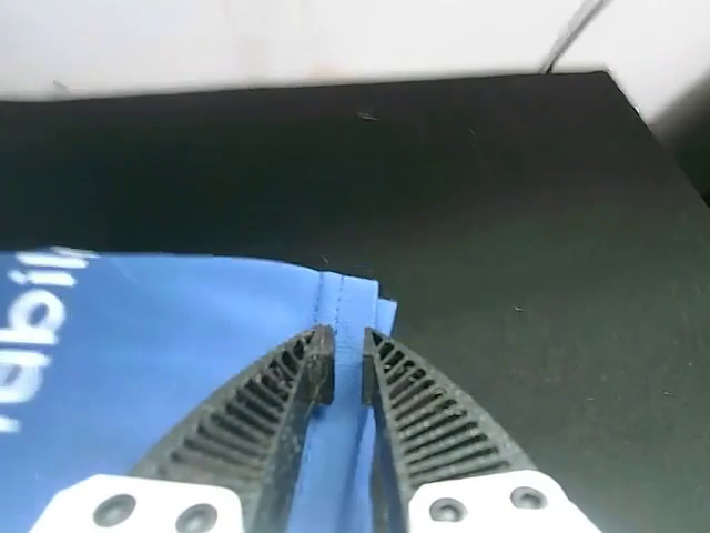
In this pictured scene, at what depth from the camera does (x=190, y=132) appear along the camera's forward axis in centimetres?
26.5

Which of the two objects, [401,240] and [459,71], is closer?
[401,240]

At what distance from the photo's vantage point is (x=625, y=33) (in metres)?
0.369

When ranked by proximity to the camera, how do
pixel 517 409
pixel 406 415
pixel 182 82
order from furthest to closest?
pixel 182 82 → pixel 517 409 → pixel 406 415

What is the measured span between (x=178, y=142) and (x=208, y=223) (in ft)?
0.165

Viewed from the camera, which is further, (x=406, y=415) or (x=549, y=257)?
(x=549, y=257)

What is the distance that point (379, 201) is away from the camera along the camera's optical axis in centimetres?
27.0

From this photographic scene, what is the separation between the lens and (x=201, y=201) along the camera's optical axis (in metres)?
0.249

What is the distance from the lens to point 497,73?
0.365m

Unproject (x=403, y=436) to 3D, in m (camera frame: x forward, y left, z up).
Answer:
(0.093, -0.010, -0.033)

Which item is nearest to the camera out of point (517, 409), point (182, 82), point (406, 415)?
point (406, 415)

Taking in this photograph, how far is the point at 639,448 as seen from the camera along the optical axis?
0.762 feet

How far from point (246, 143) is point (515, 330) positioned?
0.552ft

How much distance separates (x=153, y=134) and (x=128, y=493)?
0.221m

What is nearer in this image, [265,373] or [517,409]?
[265,373]

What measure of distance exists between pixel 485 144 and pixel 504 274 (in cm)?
8.9

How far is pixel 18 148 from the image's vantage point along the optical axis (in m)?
0.243

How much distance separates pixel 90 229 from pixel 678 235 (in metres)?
0.325

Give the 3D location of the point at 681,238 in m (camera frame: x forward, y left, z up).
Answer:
(0.305, -0.200, 0.012)

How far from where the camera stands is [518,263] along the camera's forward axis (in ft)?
0.881

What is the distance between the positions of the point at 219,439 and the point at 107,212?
0.586 feet

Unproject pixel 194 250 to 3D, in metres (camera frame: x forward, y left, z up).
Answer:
(0.235, 0.072, 0.004)

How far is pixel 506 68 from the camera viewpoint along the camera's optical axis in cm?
36.4
